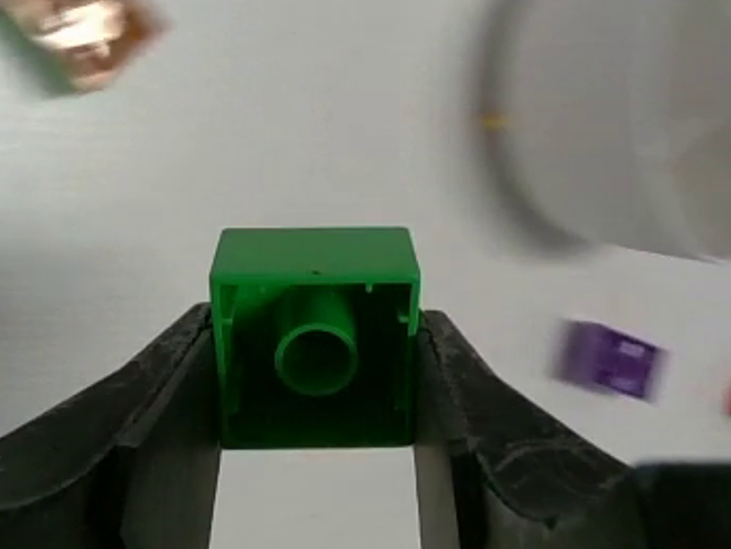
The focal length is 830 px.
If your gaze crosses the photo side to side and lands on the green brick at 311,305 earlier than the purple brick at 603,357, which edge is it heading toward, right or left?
right
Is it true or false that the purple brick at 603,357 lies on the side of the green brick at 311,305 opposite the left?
true
